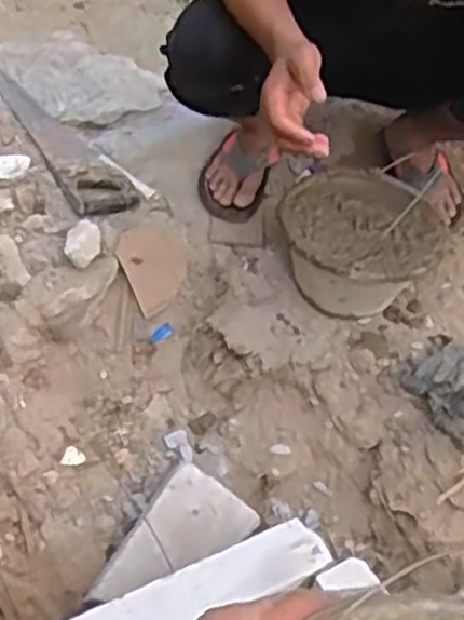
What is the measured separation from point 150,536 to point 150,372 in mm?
280

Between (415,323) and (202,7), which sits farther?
(415,323)

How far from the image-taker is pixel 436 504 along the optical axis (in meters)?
1.256

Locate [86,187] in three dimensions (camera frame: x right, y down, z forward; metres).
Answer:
(-0.260, -0.219, 1.409)

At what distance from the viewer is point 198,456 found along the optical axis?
1.353m

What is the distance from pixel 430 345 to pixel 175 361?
423mm

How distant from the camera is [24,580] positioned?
3.834 ft

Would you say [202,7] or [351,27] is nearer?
[202,7]

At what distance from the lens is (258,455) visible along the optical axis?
1339 mm

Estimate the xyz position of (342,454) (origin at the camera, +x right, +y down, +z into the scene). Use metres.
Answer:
(0.175, 0.229, 1.314)

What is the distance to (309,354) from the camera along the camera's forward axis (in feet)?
4.320

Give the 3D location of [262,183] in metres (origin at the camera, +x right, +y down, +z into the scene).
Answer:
(0.056, -0.230, 1.445)

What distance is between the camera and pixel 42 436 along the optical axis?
1.277 m

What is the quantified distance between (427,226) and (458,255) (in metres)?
0.211

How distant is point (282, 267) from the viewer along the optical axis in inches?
53.79

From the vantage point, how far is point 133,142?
153.2cm

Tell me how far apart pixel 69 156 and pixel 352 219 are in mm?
555

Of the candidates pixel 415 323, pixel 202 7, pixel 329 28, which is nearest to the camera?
pixel 202 7

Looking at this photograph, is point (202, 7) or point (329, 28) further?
point (329, 28)

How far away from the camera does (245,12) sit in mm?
1035

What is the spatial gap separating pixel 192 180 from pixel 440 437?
62.0cm

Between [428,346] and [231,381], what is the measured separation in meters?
0.322

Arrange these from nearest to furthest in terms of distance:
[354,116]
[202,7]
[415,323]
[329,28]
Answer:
[202,7]
[329,28]
[415,323]
[354,116]
